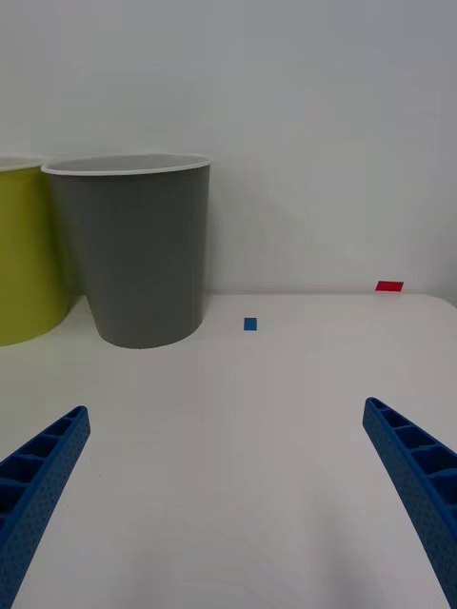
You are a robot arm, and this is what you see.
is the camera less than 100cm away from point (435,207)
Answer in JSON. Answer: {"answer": true}
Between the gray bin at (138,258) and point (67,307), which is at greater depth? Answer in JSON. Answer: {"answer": "point (67,307)"}
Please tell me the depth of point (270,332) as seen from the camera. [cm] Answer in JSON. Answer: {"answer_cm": 53.1}
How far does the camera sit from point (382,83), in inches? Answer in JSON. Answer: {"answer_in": 18.7}
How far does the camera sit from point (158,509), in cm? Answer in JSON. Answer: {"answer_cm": 30.1}
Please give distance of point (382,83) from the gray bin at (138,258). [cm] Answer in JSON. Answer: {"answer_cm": 38.3}
